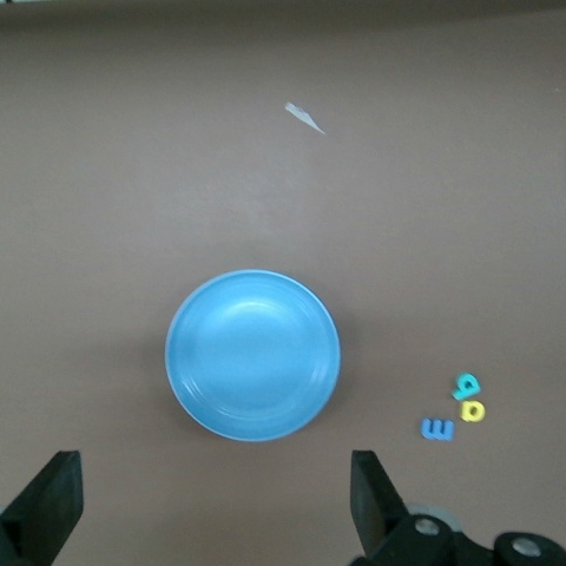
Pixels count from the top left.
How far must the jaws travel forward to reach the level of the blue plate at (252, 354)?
Around 370 mm
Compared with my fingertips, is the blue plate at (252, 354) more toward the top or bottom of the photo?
Top
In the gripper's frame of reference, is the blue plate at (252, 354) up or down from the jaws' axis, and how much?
Down by 48 mm
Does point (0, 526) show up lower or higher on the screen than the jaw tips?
Lower
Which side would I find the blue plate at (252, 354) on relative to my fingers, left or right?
Right
